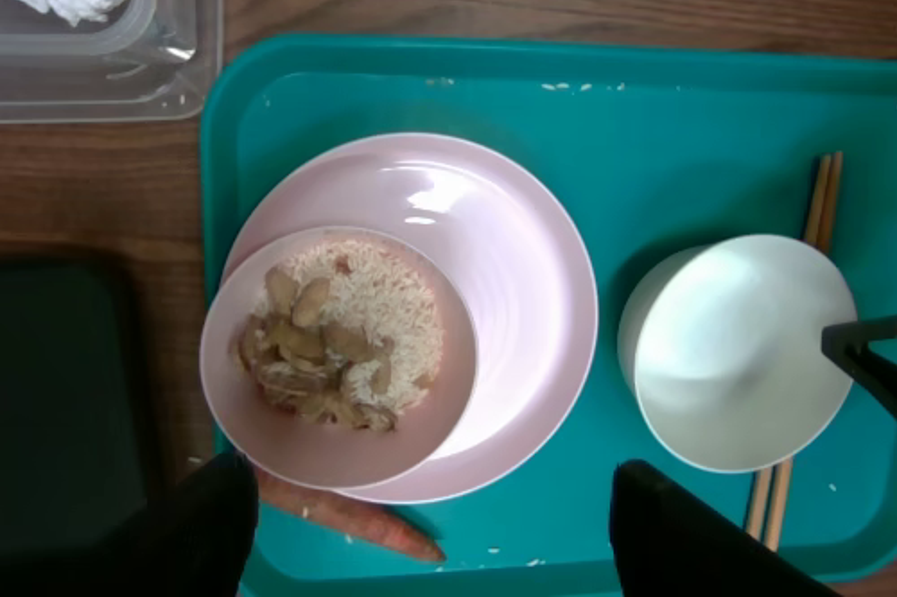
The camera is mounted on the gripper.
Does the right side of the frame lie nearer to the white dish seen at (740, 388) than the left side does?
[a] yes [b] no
[a] yes

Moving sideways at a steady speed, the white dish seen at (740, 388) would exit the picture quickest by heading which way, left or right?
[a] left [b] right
[b] right

